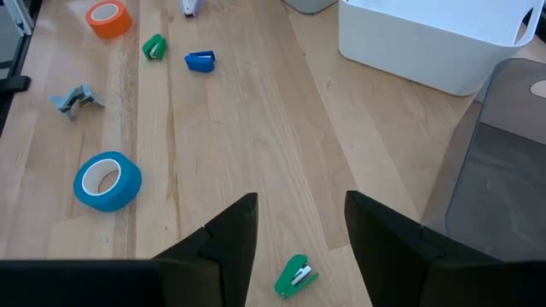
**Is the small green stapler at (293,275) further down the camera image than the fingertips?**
Yes.

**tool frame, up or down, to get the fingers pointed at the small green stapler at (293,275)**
It's down.

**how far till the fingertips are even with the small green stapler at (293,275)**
Close to 9.2 cm.

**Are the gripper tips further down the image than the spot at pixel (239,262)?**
No.

